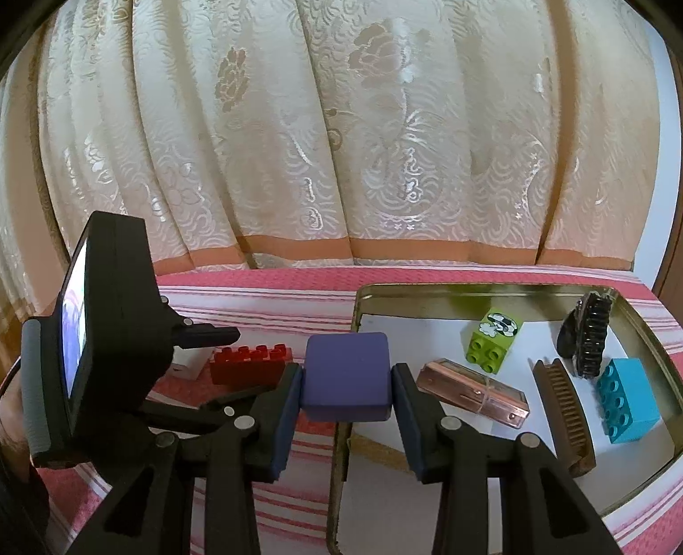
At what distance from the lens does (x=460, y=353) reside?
20.5cm

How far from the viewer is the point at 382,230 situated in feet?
1.108

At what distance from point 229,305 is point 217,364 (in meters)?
0.129

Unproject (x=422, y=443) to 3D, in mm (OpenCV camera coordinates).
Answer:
(24, 48, 67)

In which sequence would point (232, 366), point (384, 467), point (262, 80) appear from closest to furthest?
point (384, 467) < point (232, 366) < point (262, 80)

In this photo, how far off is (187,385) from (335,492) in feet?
0.571

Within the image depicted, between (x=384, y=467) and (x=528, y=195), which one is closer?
(x=384, y=467)

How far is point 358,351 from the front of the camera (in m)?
0.119

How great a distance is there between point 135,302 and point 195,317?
243 millimetres

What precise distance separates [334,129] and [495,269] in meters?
0.270

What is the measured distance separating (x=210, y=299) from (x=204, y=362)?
0.380ft

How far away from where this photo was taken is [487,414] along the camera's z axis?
0.128 m

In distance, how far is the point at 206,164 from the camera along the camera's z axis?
301mm

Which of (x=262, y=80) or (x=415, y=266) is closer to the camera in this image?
(x=262, y=80)

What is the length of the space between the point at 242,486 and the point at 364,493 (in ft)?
0.354

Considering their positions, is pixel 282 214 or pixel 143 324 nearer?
pixel 143 324

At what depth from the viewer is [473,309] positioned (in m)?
0.226

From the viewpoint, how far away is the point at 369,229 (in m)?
0.340

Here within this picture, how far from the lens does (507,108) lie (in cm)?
22.8

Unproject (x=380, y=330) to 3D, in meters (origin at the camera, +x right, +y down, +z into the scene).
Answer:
(0.033, 0.045, 0.230)

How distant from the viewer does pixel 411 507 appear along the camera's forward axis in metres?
0.108

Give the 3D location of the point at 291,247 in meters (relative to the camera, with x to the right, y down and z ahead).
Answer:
(-0.067, -0.041, 0.364)

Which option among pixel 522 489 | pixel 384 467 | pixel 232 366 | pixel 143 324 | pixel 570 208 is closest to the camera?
pixel 522 489
